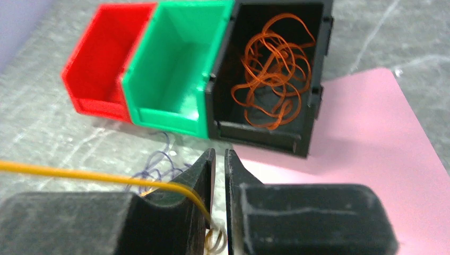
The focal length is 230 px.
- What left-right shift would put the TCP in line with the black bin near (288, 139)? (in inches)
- From here, 2.7 in right.
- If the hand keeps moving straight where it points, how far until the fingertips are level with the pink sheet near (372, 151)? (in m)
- 0.067 m forward.
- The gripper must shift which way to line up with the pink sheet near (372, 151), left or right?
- Going by the photo, right.
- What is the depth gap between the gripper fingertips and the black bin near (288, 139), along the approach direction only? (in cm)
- The black bin near (288, 139): 6.9 cm.
